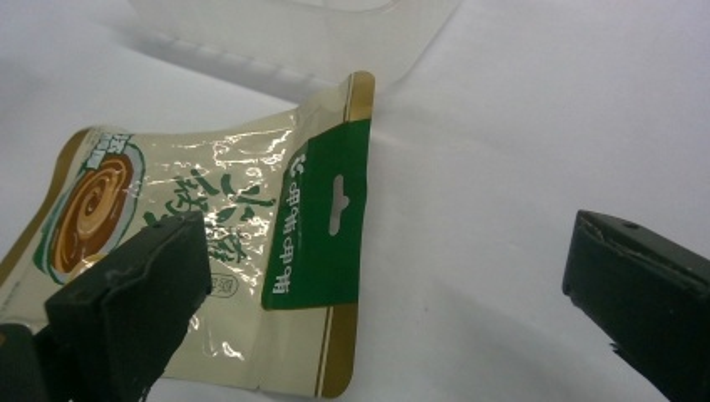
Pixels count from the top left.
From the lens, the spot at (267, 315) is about 14 cm away.
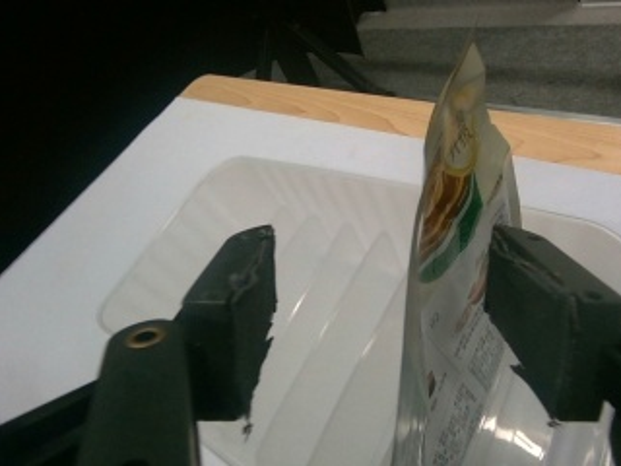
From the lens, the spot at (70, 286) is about 42 cm away.
